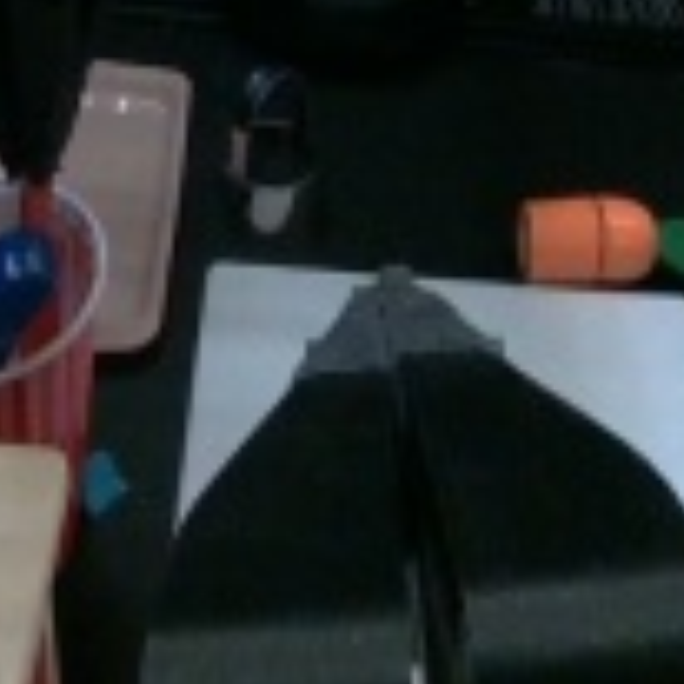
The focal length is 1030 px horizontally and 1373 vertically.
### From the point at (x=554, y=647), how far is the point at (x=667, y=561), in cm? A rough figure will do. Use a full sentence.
From the point at (x=554, y=647) to the point at (x=667, y=561) it is 1 cm.

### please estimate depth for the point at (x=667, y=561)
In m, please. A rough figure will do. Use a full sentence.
From where the picture was taken, the point at (x=667, y=561) is about 0.08 m away.

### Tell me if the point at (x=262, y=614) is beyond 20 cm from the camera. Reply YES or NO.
NO

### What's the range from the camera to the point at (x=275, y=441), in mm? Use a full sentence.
The point at (x=275, y=441) lies at roughly 106 mm from the camera.

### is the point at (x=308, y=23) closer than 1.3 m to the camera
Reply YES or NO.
YES

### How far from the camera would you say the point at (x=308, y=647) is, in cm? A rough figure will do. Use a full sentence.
Along the camera's viewing axis, the point at (x=308, y=647) is 8 cm out.

